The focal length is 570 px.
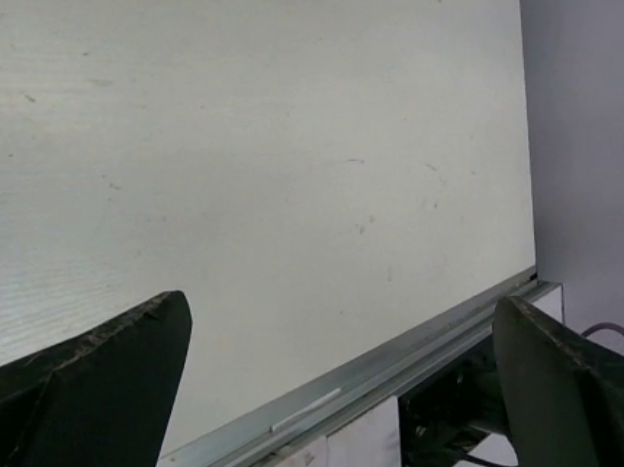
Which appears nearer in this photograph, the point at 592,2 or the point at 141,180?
the point at 141,180

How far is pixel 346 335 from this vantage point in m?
0.44

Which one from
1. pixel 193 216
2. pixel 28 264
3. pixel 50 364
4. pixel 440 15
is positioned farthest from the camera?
pixel 440 15

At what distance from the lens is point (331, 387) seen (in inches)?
17.16

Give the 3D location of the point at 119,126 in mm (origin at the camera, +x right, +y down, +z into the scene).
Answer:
(-101, -56, 310)

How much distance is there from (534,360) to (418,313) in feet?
1.35

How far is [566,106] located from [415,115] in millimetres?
305

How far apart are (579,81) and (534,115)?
0.07 m

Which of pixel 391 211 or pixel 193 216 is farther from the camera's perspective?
pixel 391 211

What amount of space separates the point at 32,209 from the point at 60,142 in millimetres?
35

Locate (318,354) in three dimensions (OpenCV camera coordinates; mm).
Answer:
(5, 90, 422)

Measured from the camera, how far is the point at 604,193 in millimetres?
693

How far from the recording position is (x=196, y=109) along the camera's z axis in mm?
345

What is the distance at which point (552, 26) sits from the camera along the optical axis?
698 mm

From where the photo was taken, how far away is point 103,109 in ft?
1.00

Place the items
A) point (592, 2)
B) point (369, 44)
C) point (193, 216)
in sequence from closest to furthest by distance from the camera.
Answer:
1. point (193, 216)
2. point (369, 44)
3. point (592, 2)

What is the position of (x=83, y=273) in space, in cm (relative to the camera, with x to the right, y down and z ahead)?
(-11.5, 2.0, 29.7)

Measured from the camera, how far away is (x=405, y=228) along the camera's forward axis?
19.78 inches

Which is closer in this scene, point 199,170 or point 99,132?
point 99,132

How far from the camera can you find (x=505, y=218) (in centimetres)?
64.9

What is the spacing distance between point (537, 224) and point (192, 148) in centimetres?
56.2

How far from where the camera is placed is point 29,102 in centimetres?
27.8

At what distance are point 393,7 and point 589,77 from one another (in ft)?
1.09
